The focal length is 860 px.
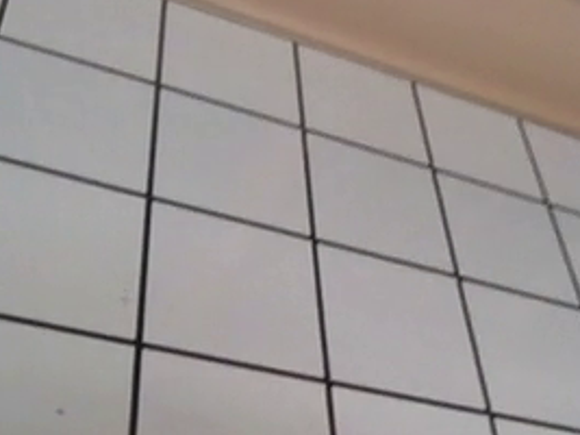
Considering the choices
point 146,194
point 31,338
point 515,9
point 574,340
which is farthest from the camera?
point 515,9

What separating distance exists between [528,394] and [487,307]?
2.49 inches

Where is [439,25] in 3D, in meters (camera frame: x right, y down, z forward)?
(0.118, -0.150, 0.687)

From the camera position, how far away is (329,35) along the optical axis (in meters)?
0.674

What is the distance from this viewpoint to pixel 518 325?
53.2cm

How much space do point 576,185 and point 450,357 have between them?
9.99 inches

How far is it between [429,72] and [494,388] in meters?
0.304

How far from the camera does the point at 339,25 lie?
679 millimetres

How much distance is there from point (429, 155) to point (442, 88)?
9.9cm

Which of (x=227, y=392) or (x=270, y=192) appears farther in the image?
(x=270, y=192)

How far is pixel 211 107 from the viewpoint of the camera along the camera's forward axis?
0.553 metres

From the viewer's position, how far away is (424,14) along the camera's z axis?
2.233 feet

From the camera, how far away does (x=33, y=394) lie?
0.365 meters

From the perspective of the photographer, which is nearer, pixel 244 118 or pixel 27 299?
pixel 27 299

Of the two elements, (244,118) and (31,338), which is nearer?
(31,338)

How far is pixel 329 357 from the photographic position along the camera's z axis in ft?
1.475

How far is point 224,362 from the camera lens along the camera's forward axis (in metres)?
0.419

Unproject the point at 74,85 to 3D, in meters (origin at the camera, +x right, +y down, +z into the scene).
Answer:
(-0.127, -0.077, 0.514)

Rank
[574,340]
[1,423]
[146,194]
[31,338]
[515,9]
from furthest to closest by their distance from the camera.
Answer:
[515,9] → [574,340] → [146,194] → [31,338] → [1,423]

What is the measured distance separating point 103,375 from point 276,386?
0.087 meters

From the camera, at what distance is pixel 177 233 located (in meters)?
0.465

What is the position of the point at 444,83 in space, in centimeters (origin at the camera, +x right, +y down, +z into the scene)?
(12.4, -10.6, 69.9)

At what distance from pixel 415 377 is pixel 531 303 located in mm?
126
